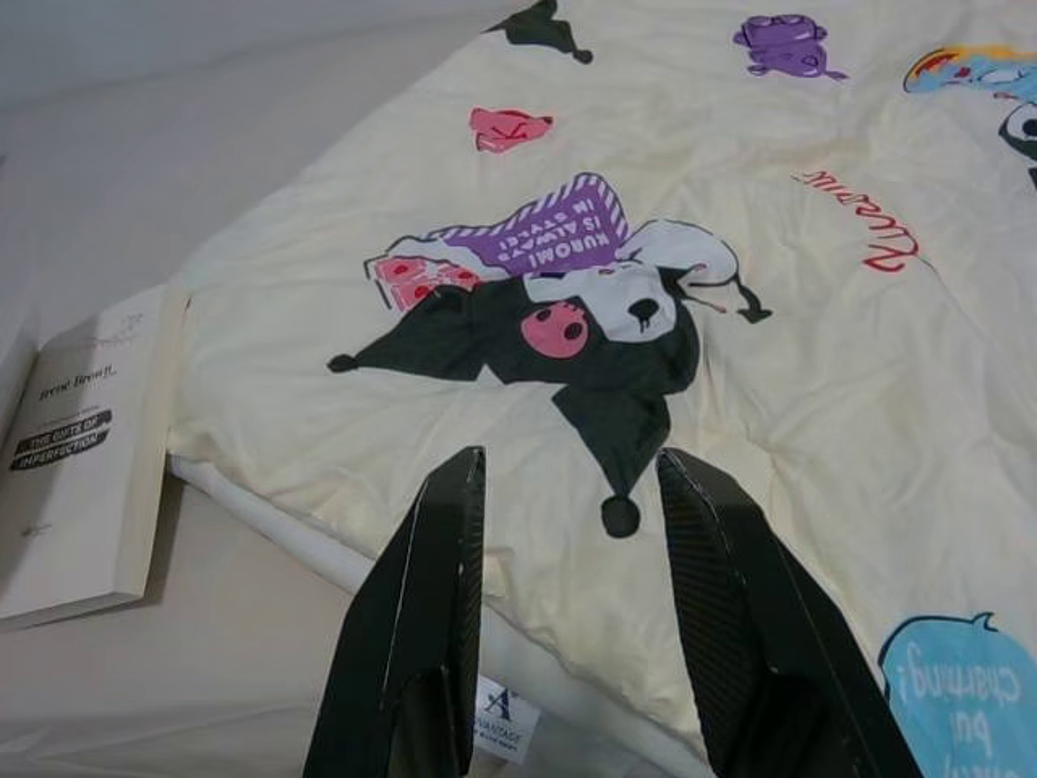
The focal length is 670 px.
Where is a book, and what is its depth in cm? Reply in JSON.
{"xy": [89, 456], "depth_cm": 39.3}
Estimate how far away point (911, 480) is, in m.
0.330
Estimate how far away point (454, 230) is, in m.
0.462
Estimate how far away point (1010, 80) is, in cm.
55.8
